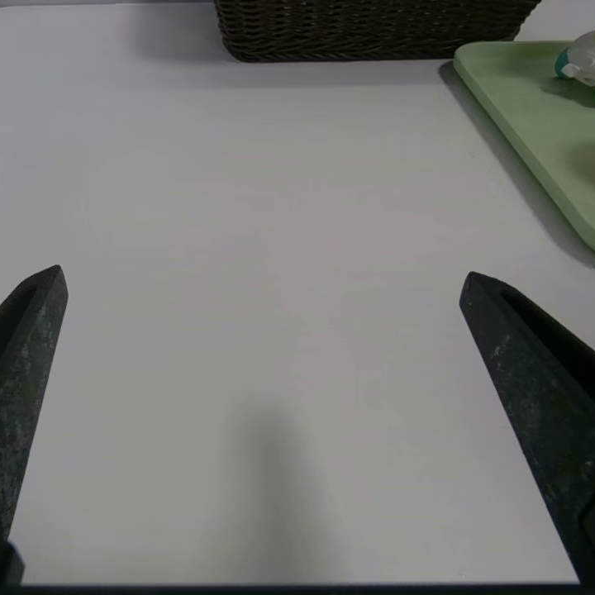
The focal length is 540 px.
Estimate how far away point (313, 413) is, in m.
0.199
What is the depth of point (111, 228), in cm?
28.1
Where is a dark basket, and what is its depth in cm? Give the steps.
Position in the image: (371, 28)
Opposite edges: (220, 31), (518, 31)
Span in the image = 518 - 220 = 298 px
Actual span ~ 23.7 cm
Depth = focal length * actual span / span in the image = 540 * 23.7 / 298 = 42.9 cm
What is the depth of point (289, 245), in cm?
26.6
